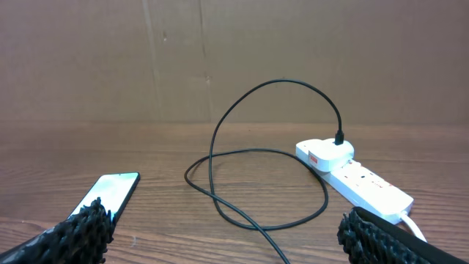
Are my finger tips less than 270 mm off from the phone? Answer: No
